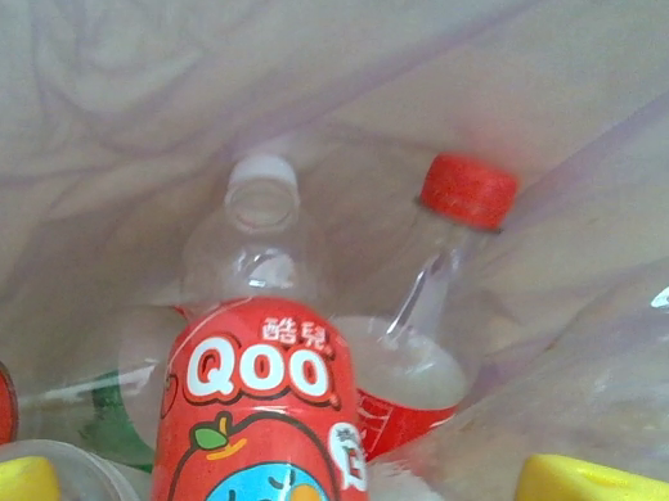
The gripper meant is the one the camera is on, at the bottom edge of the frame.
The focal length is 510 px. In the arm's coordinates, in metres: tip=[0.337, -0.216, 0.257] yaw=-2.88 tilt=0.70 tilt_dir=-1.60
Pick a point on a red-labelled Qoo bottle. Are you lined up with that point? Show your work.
Red-labelled Qoo bottle: at (259, 463)
Where the gripper would land if it went straight down: (260, 466)
Gap right in the image ≈ -0.001 m
Gap up in the image ≈ 0.000 m
Image right, in the arm's axes = (cos(yaw), sin(yaw)) = (cos(-2.88), sin(-2.88)) = (-0.966, -0.259)
Image up, in the arm's axes = (-sin(yaw), cos(yaw)) = (0.259, -0.966)
Move = gap right × image right + gap up × image up = -0.001 × (-0.966, -0.259) + 0.000 × (0.259, -0.966) = (0.001, 0.000) m
Target = tip + move = (0.337, -0.216) + (0.001, 0.000) = (0.338, -0.216) m
Distance to move = √(0.001² + 0.000²) = 0.001 m
Lined up (within 0.02 m)? 0.001 < 0.02, so yes
